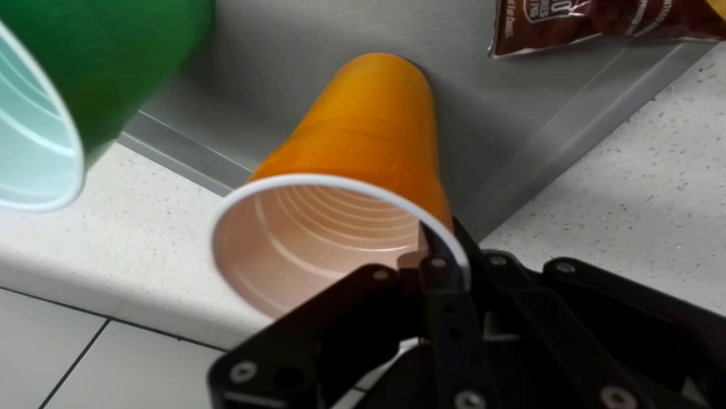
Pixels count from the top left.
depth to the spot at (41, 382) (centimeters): 41.0
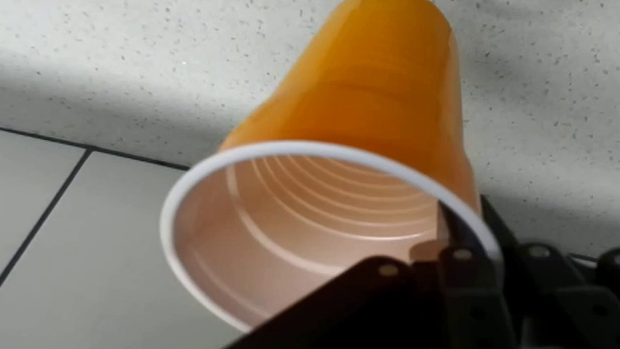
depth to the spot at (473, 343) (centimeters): 8.3
